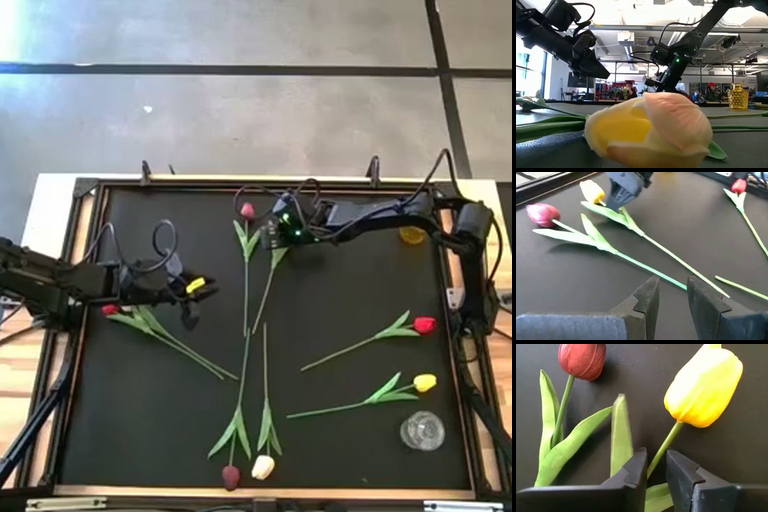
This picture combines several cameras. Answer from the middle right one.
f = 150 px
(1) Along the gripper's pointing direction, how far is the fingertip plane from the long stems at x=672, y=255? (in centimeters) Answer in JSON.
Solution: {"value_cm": 13.6}
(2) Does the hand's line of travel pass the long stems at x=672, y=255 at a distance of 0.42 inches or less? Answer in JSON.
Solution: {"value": false}
